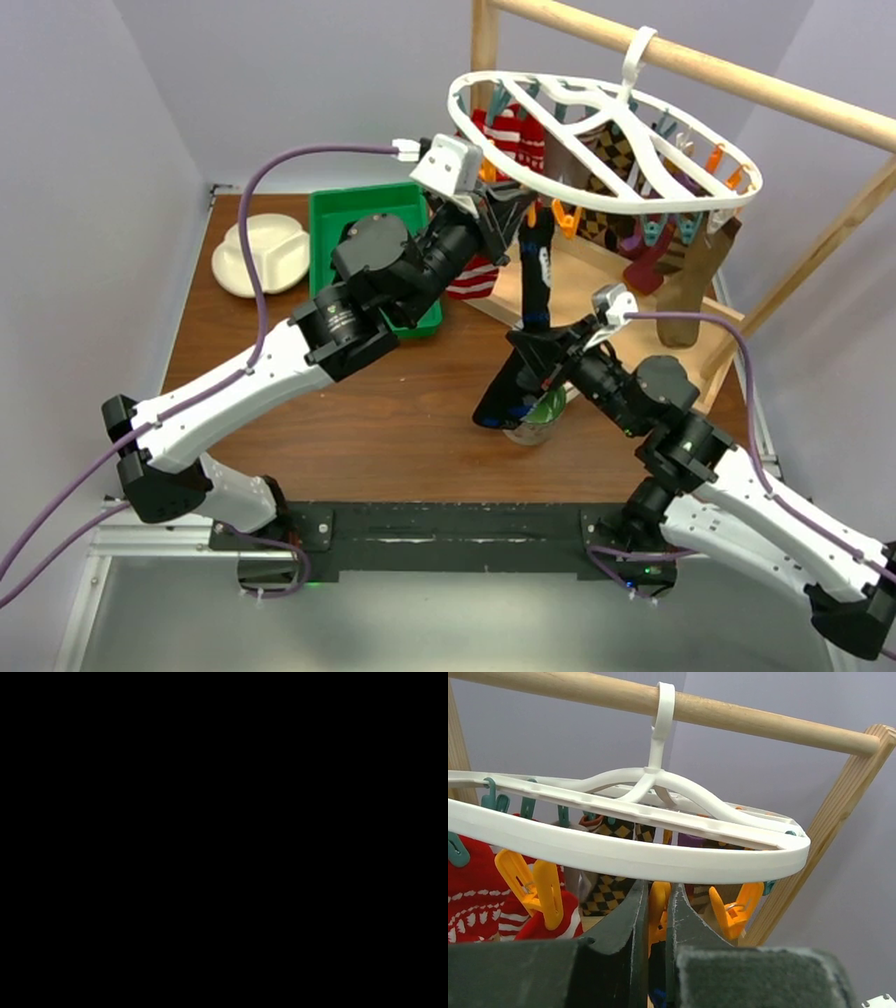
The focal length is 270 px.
Compute the depth of pixel 763,925 in camera coordinates.

0.589 m

From where the camera is, is pixel 640,889 the more distant one compared to pixel 613,803?

No

Depth to pixel 545,838, please.

0.147 m

the depth at pixel 741,744?

0.665 m

Which is further into the scene, pixel 867,903 or pixel 700,824?

Pixel 867,903

In the actual world, pixel 867,903 is how far from pixel 640,889?

0.603 m

What distance separates pixel 763,925 from pixel 700,824?

0.435 m

Kindly provide the distance between pixel 741,744 and pixel 613,803.

0.500 m

